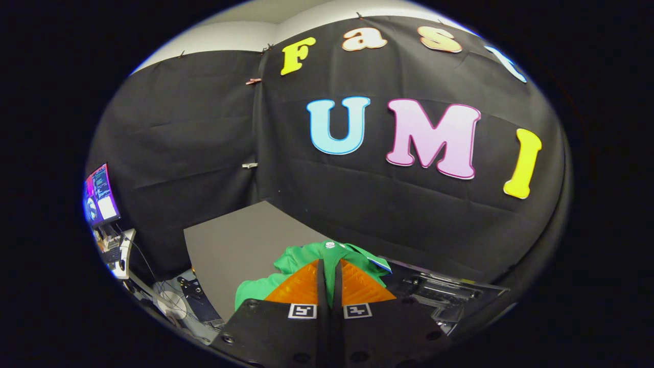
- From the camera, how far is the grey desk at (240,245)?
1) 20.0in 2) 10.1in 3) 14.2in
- 3
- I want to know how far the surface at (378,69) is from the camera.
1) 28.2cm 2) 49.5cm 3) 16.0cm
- 2
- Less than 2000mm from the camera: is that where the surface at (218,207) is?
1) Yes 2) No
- 1
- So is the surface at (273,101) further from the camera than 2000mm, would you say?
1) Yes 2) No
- 2
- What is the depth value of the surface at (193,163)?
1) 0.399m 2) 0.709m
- 2
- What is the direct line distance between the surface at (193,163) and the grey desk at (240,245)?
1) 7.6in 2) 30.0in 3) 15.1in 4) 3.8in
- 2
